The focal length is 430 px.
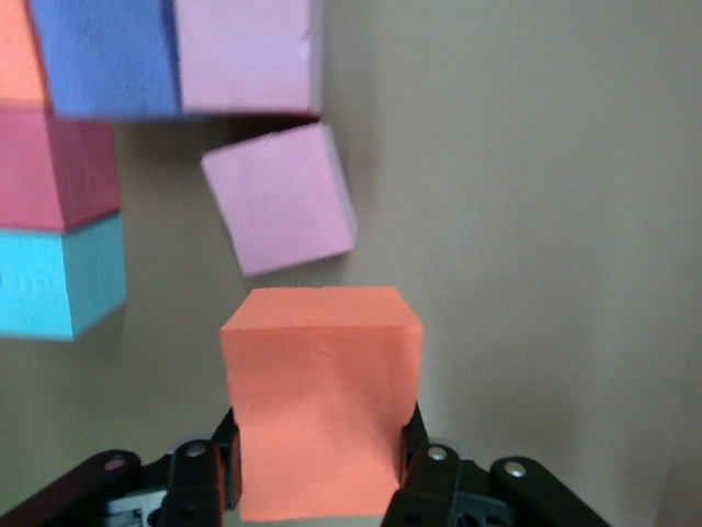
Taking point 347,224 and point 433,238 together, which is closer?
point 347,224

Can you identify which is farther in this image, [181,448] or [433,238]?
[433,238]

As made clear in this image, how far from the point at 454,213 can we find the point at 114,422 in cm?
29.1

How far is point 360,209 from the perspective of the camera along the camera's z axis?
0.874 feet

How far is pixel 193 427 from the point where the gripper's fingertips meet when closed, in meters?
0.199

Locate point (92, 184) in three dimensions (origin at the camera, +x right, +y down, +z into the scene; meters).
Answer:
(-0.148, -0.047, 0.239)

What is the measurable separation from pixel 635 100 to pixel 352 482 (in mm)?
257

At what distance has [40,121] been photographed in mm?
201

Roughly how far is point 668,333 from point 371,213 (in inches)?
8.59

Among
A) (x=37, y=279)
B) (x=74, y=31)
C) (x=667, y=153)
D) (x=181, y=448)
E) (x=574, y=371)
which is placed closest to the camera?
(x=181, y=448)

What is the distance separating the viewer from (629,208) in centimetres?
26.2

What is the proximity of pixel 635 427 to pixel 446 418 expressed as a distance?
0.139 m

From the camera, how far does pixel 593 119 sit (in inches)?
9.72

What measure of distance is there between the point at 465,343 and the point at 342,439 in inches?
7.25

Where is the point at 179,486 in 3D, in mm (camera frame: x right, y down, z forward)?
(-39, 49, 94)

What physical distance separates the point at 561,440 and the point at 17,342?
401mm

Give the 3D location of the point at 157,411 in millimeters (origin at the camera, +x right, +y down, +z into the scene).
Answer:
(-147, 106, 315)

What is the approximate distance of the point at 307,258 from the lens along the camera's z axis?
21.6cm

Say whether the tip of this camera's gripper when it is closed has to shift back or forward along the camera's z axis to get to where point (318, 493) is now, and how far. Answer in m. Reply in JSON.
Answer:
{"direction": "back", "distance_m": 0.035}

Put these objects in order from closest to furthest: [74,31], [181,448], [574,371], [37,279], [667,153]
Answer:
1. [181,448]
2. [74,31]
3. [37,279]
4. [667,153]
5. [574,371]

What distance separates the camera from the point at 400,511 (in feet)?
0.281

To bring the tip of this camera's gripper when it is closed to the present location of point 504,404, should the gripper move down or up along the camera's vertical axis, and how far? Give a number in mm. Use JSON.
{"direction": "down", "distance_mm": 36}

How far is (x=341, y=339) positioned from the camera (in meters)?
0.120

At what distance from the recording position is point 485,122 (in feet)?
0.817

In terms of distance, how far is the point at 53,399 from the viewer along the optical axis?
12.34 inches

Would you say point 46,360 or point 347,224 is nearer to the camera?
point 347,224

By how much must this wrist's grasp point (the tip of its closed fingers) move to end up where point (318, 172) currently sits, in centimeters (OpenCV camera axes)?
(-0.7, -10.7, 3.8)
